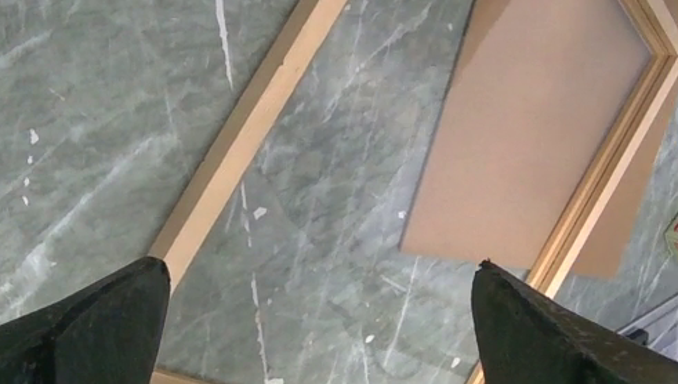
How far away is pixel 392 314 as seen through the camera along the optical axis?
1.450ft

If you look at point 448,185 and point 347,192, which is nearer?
point 347,192

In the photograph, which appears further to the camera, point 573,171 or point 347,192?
point 573,171

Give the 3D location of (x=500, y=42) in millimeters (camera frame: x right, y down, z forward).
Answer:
(115, -107, 426)

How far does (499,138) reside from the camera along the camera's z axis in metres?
0.45

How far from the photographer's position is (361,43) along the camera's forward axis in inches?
14.31

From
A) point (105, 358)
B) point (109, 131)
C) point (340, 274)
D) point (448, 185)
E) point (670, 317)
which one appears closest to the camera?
point (105, 358)

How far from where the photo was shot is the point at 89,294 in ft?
0.37

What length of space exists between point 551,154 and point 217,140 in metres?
0.29

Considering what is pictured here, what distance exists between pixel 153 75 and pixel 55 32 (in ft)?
0.16

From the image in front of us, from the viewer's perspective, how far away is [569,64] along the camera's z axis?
0.47 metres

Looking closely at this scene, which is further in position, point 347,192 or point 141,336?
point 347,192

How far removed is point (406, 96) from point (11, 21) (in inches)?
9.11

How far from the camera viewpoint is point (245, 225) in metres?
0.35

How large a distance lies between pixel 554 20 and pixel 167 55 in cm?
29.8

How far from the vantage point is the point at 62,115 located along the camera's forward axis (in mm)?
280

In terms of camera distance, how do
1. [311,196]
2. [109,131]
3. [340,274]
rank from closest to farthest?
[109,131], [311,196], [340,274]

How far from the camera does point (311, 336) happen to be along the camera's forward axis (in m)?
0.40

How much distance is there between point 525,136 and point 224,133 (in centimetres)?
25.4

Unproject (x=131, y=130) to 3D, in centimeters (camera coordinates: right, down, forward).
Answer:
(-10.4, -3.1, 30.0)

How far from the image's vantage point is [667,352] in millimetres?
727

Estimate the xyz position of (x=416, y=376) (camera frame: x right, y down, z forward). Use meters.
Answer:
(0.062, 0.148, 0.477)

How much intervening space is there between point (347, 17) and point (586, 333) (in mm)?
288
